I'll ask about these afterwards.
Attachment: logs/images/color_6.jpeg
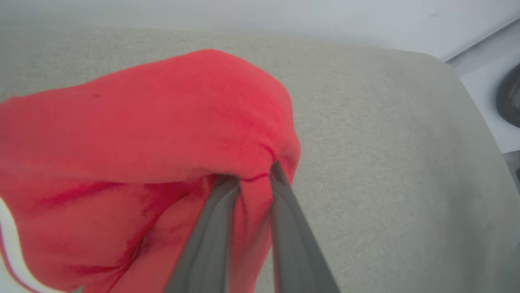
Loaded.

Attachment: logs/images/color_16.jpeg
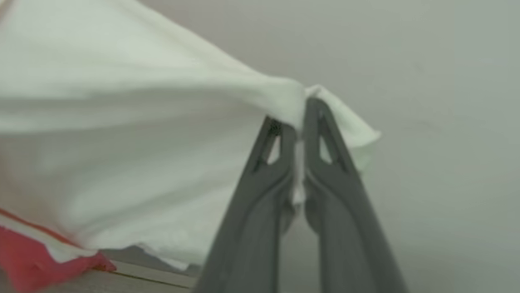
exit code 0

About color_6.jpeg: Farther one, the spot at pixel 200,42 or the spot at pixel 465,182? the spot at pixel 465,182
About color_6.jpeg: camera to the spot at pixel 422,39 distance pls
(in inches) 24 inches
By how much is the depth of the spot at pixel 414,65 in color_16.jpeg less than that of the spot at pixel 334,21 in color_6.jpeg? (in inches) 8 inches
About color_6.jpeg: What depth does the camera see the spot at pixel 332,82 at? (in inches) 12 inches
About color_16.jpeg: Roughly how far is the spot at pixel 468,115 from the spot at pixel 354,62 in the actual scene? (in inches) 4 inches
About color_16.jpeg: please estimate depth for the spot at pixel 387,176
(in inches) 15 inches
